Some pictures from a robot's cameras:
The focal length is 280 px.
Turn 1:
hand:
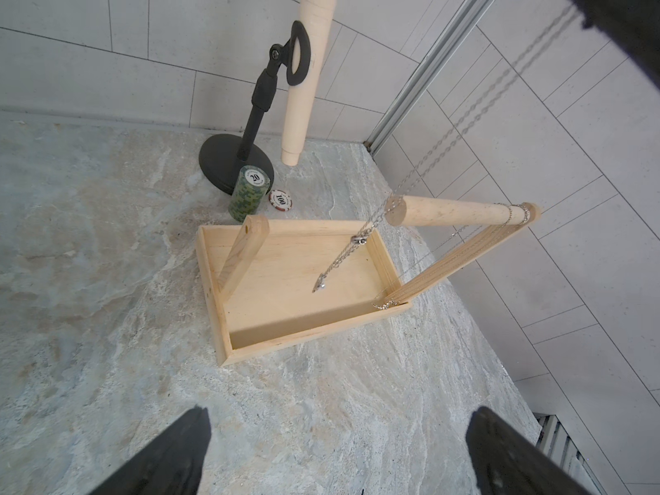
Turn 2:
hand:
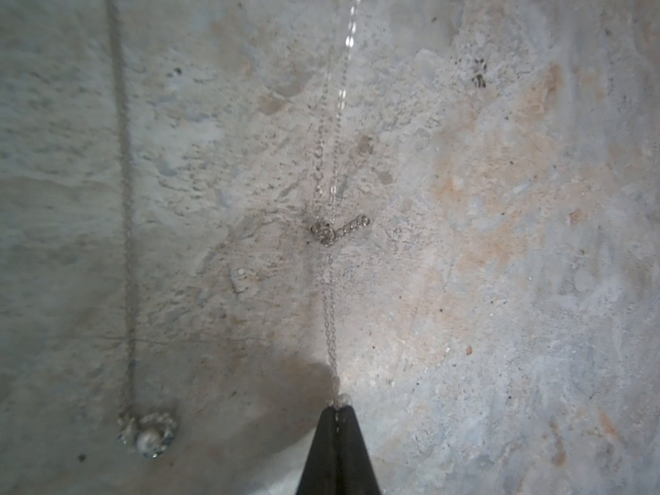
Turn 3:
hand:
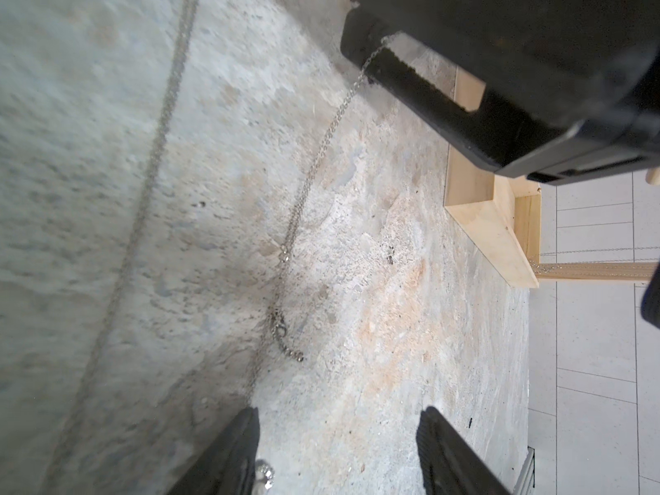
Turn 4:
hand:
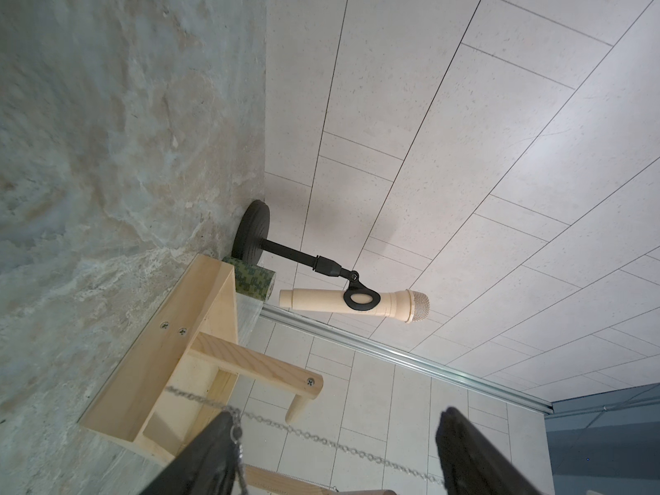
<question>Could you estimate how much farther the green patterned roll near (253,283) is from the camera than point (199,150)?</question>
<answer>11.5 centimetres</answer>
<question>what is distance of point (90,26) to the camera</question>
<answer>12.0 centimetres</answer>
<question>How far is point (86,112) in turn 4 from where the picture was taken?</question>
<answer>12.8 centimetres</answer>
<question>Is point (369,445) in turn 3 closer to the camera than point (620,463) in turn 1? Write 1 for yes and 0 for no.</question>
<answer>1</answer>
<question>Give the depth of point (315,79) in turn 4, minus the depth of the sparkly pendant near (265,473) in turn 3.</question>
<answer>25.8 centimetres</answer>
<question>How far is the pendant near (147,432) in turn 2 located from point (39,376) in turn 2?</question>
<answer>3.1 centimetres</answer>
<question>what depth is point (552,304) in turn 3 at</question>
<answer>61.1 centimetres</answer>
